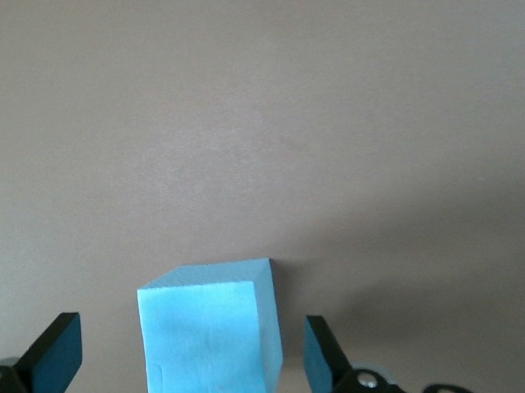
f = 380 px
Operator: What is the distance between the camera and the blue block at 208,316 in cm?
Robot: 17
